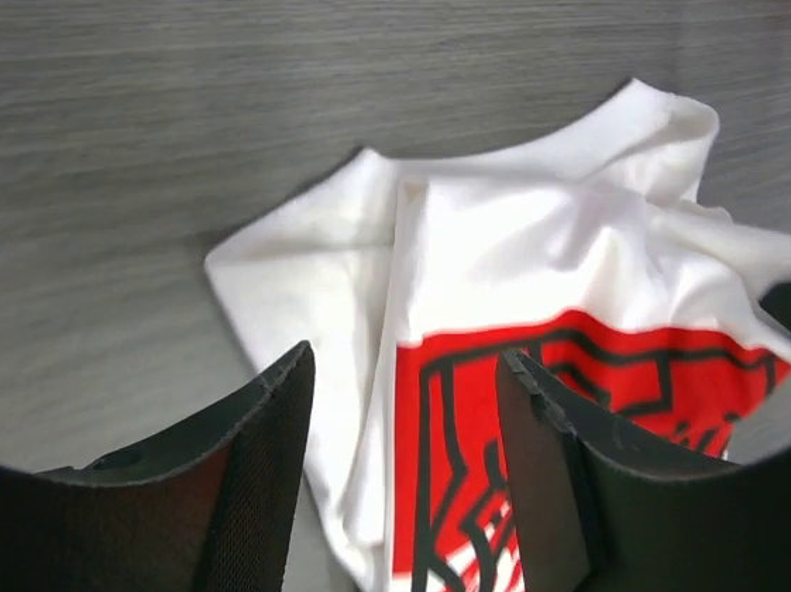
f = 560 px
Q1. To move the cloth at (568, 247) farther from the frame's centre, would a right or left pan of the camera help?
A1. left

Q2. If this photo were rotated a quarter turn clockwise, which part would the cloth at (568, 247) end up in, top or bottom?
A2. bottom

